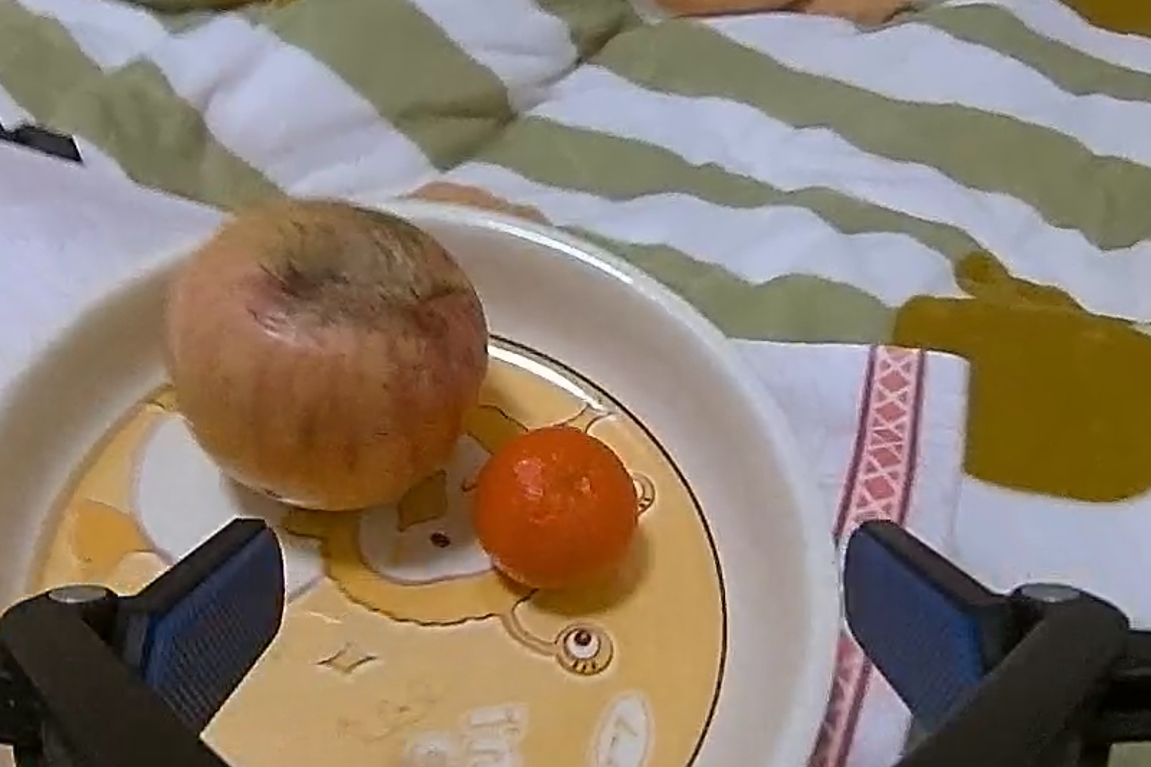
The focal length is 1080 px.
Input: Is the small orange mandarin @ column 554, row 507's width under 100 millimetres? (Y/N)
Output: Y
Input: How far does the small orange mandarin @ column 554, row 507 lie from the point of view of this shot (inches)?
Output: The small orange mandarin @ column 554, row 507 sits 9 inches from the camera.
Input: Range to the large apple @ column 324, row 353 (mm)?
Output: The z-distance from the camera to the large apple @ column 324, row 353 is 212 millimetres.
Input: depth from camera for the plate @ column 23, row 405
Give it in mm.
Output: The camera is separated from the plate @ column 23, row 405 by 239 millimetres.
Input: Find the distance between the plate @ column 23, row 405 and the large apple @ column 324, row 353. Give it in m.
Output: The large apple @ column 324, row 353 lies at a distance from the plate @ column 23, row 405 of about 0.09 metres.
